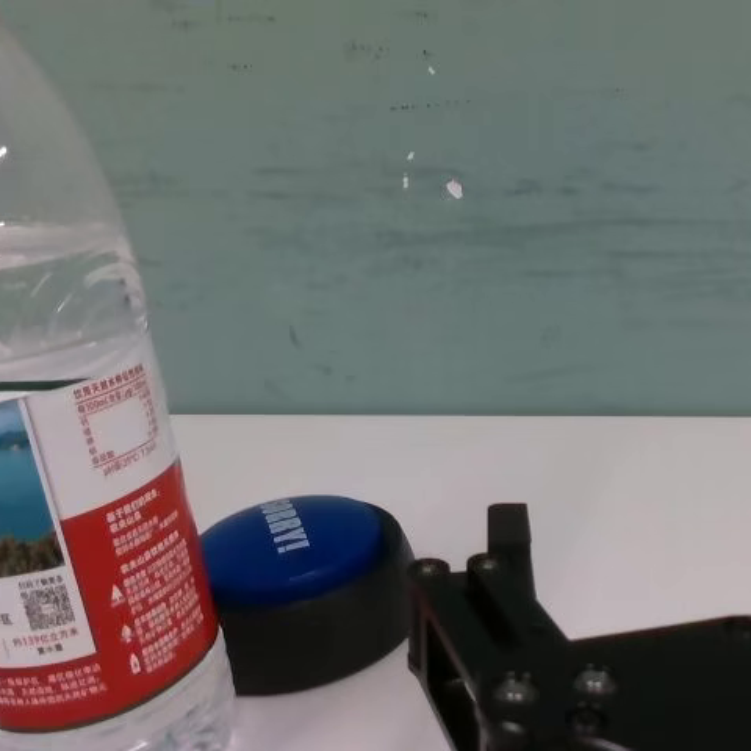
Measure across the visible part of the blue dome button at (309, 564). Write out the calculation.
True span: about 6.7 cm
Edges: (293, 498), (338, 679)
Span in pixels = sqrt((338 - 293)^2 + (679 - 498)^2) = 187 px
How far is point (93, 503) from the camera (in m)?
0.224
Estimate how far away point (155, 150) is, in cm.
52.5
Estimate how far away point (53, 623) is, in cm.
22.6
